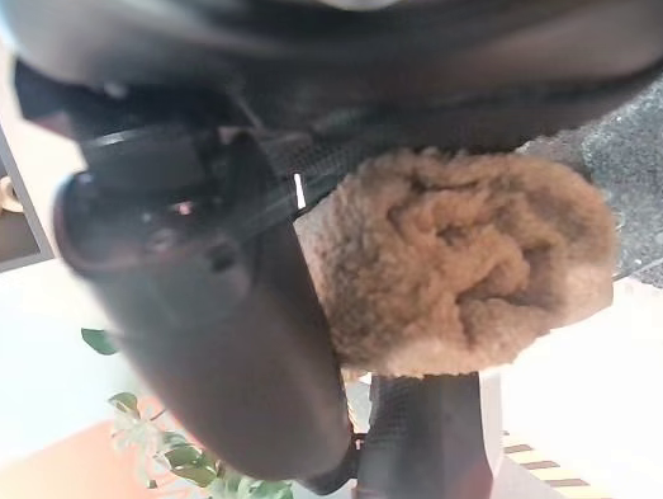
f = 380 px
Q: Give me the depth of the spot at pixel column 18, row 420. (in mm)
A: 1183 millimetres
Q: the spot at pixel column 205, row 243 further than 100 millimetres from cam
Return a boolean.
A: false
Q: Report the depth value at the spot at pixel column 383, row 119. (in mm)
A: 57 millimetres
Q: Estimate the true distance between the spot at pixel column 232, row 390 and the spot at pixel column 47, row 17. (in mm)
A: 59 millimetres
Q: Depth check: is the spot at pixel column 585, row 312 in front of the spot at pixel column 47, row 17 from the camera's point of view? Return a boolean.
A: false
